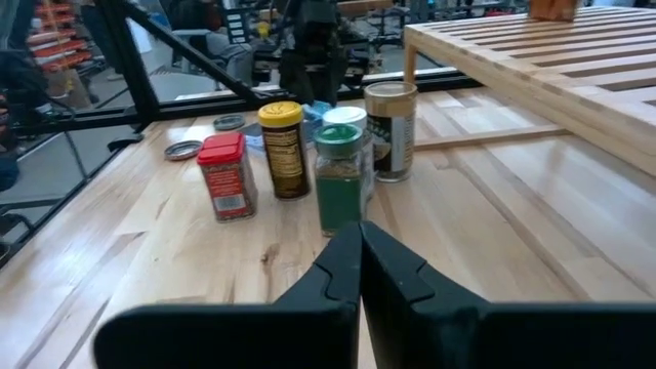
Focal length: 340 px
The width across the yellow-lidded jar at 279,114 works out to 4 cm.
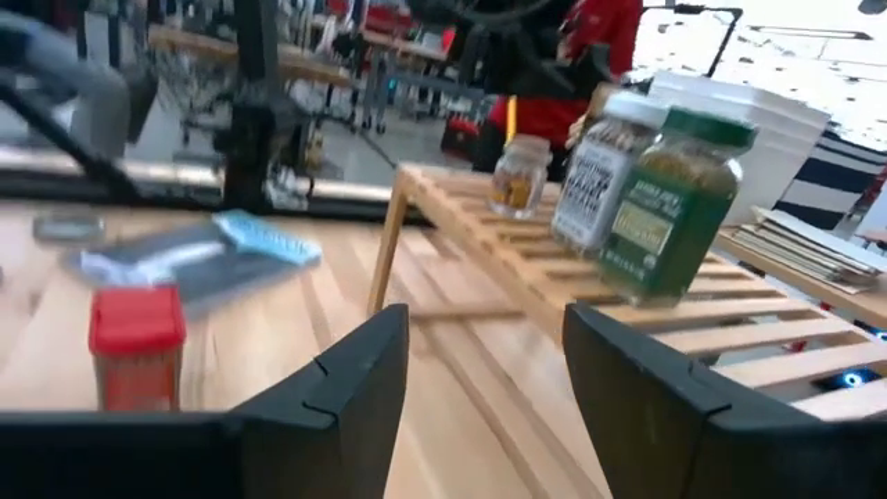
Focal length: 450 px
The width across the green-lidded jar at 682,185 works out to 5 cm.
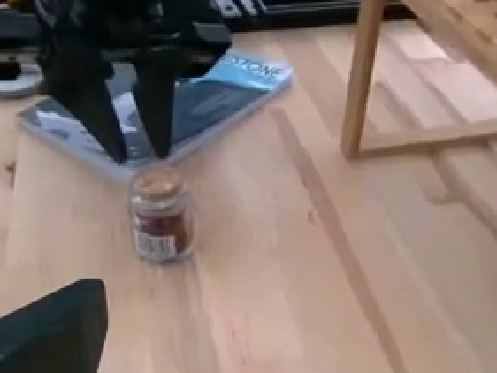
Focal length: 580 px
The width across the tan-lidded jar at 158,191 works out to 4 cm.
